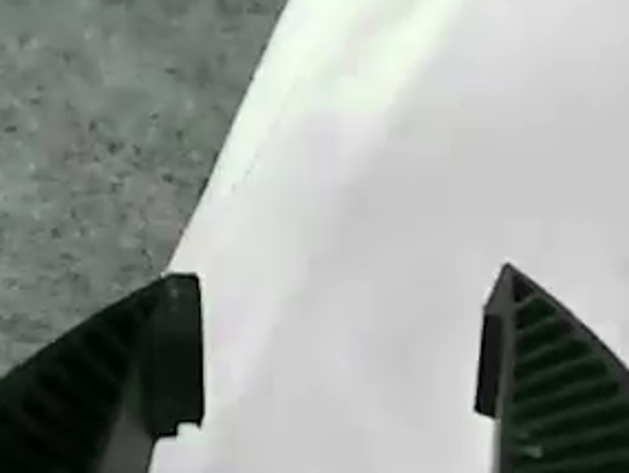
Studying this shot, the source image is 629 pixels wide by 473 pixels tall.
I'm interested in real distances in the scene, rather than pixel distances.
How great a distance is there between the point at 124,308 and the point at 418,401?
79mm

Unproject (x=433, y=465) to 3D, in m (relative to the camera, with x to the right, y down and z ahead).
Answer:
(0.022, 0.042, 0.193)

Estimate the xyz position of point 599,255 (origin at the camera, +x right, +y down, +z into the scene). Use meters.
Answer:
(0.048, 0.003, 0.174)

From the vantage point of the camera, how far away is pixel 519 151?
0.540 feet

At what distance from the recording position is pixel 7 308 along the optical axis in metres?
0.17

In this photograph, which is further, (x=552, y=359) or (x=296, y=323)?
(x=296, y=323)

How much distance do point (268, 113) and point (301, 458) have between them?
0.225ft

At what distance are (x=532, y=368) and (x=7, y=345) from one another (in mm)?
100

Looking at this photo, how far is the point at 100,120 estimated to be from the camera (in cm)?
15.7

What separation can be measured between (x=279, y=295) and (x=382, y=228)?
0.02 metres

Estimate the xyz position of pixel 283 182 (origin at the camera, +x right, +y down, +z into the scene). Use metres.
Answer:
(-0.005, -0.009, 0.164)

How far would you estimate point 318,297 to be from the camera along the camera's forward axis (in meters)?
0.17

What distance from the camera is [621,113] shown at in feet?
0.53

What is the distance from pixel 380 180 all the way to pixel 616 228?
4.1cm

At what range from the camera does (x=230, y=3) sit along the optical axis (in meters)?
0.15

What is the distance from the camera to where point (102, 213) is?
165 mm

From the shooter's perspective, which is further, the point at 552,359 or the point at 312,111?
the point at 312,111

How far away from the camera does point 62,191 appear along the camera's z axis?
0.16 meters

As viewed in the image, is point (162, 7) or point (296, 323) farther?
point (296, 323)

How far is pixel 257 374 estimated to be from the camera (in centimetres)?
18.2

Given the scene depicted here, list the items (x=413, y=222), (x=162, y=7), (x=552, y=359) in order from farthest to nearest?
(x=413, y=222), (x=162, y=7), (x=552, y=359)

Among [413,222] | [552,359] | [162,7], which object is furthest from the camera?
[413,222]
